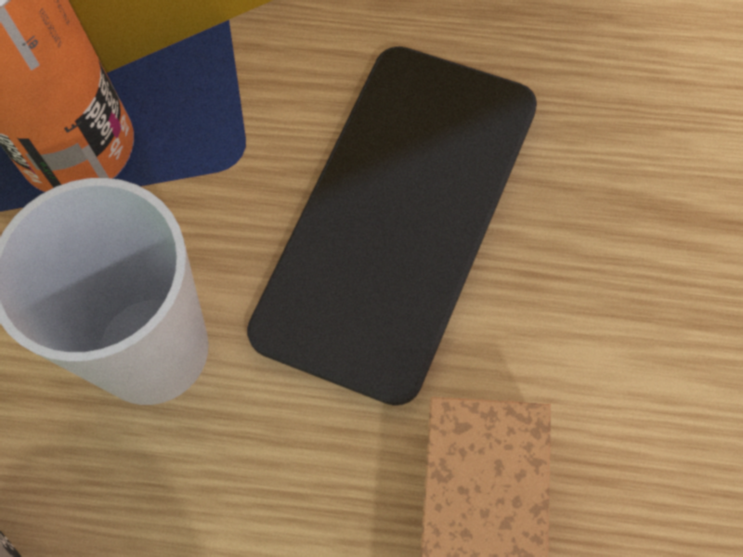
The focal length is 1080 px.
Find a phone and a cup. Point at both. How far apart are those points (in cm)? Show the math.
Phone: pixel (393, 226), depth ~ 45.3 cm
Cup: pixel (104, 290), depth ~ 43.4 cm
Offset across the image ~ 12.0 cm
Depth offset = 45.3 - 43.4 = 1.9 cm
Total distance = sqrt(offset across the image**2 + depth offset**2) = sqrt(12.0**2 + 1.9**2) = 12.1 cm
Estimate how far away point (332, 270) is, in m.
0.447
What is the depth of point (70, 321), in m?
0.419
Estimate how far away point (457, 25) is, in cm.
50.0
